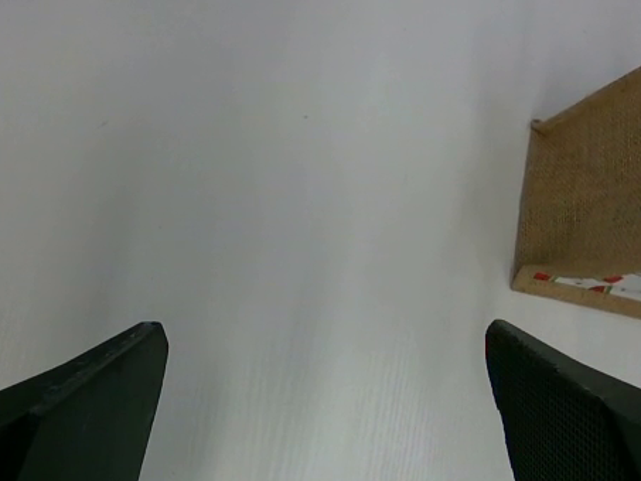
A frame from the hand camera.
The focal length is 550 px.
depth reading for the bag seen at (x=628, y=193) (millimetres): 356
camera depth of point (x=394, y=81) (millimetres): 422
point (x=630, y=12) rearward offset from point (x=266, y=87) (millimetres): 95
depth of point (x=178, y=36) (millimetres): 387
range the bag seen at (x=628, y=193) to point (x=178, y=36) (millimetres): 318
